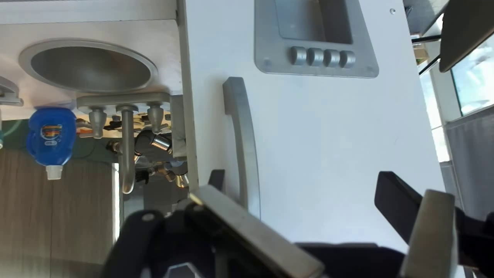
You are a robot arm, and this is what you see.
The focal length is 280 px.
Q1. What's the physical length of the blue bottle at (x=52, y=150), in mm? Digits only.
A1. 114

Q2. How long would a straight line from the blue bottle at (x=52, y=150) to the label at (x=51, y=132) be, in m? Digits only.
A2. 0.032

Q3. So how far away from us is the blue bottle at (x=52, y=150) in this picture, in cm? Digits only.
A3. 48.9

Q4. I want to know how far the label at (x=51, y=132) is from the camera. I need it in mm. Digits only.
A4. 490

